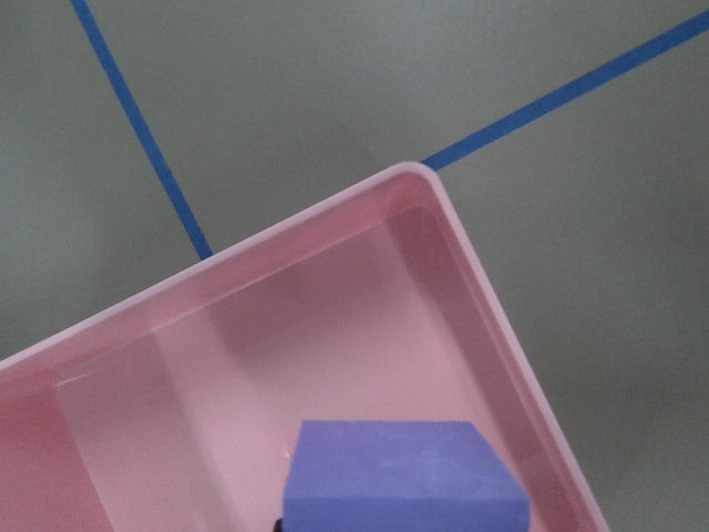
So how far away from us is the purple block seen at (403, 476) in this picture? 11.1 cm
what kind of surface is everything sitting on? a plain grey surface with blue lines
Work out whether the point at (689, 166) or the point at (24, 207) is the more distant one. The point at (24, 207)
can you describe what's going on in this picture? a pink, shallow-looking container with a rounded corner takes up the lower part of the view, resting on a grey surface marked with blue lines. a bluish-purple blocky object is in front of it at the bottom edge, cut off by the frame. the part of the container's inside that's visible looks empty.
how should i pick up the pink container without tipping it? hold it by the rim on opposite sides and keep it level as you lift.
